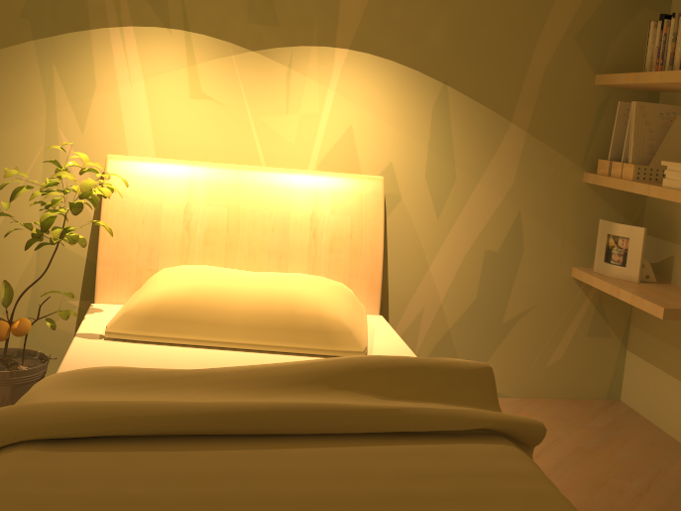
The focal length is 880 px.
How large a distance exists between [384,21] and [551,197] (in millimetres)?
992

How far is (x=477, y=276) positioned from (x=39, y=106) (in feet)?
5.84

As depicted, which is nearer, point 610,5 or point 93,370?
point 93,370

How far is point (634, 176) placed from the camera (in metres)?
3.22

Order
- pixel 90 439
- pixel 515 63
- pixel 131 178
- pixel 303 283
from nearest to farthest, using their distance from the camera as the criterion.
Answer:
pixel 90 439
pixel 303 283
pixel 131 178
pixel 515 63

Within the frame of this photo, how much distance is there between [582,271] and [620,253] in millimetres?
182

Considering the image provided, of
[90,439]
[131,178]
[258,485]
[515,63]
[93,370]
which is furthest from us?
[515,63]

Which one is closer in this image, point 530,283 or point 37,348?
point 37,348

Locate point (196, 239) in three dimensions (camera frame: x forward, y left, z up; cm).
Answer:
(320, 51, 6)

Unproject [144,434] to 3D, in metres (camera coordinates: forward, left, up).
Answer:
(1.84, 0.40, -0.36)

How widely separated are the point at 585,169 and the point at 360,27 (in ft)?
3.60

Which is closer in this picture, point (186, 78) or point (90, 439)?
point (90, 439)

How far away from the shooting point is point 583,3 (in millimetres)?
3446

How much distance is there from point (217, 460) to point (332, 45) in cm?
197

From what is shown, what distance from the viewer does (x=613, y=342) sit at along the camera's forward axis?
12.2 feet

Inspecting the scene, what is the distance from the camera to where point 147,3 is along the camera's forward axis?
126 inches

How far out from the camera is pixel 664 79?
9.75 ft

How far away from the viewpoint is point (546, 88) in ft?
11.4

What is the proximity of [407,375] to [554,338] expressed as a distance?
5.32 feet

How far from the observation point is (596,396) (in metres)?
3.76

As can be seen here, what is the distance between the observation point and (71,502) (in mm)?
1551

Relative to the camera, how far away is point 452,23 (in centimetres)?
338

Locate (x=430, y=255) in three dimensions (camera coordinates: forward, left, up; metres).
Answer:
(3.53, -0.36, 0.00)
